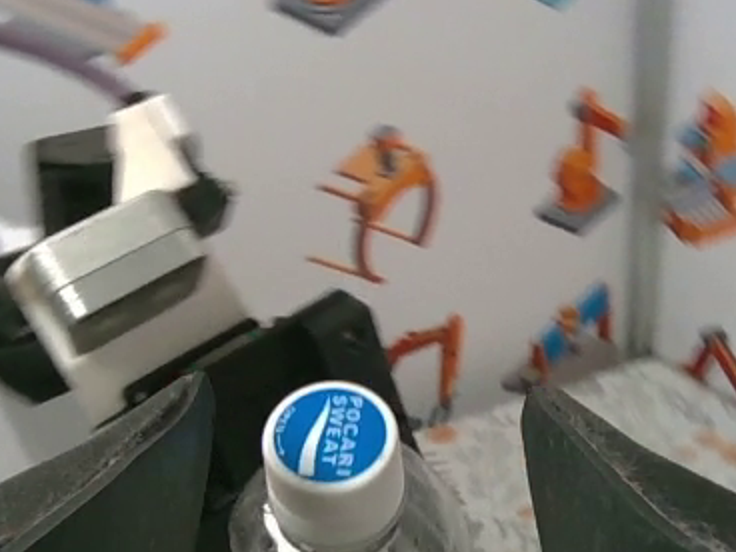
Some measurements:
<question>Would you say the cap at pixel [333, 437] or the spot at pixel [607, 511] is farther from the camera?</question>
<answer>the cap at pixel [333, 437]</answer>
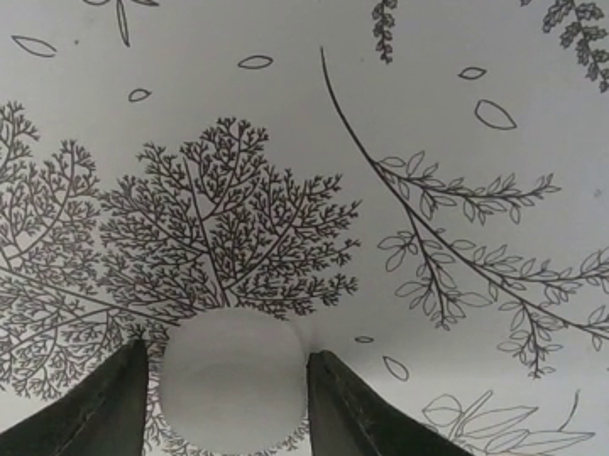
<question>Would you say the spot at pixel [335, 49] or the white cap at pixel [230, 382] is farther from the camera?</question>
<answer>the white cap at pixel [230, 382]</answer>
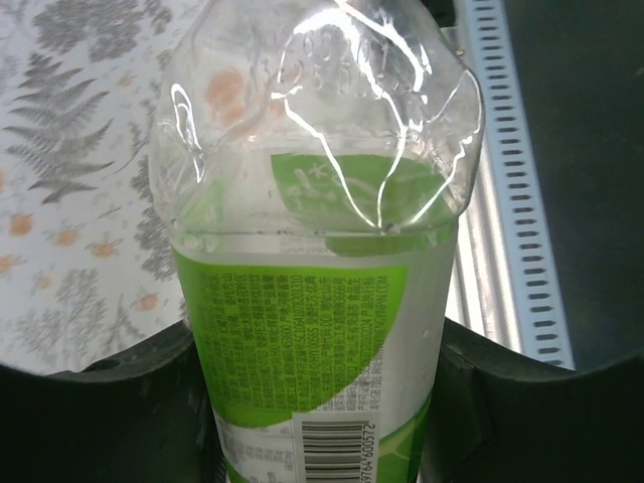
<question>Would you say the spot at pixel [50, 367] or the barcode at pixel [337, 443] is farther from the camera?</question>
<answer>the spot at pixel [50, 367]</answer>
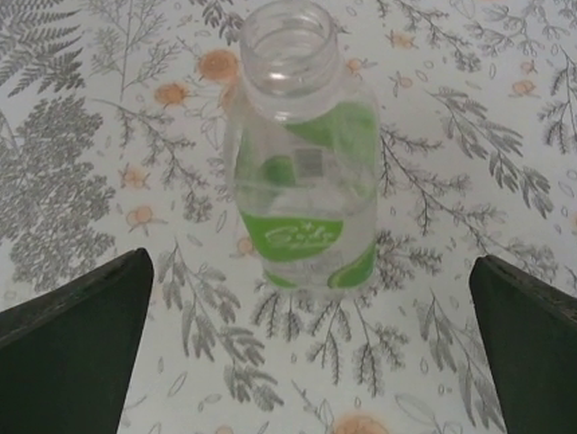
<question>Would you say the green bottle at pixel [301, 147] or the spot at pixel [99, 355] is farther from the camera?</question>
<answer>the green bottle at pixel [301, 147]</answer>
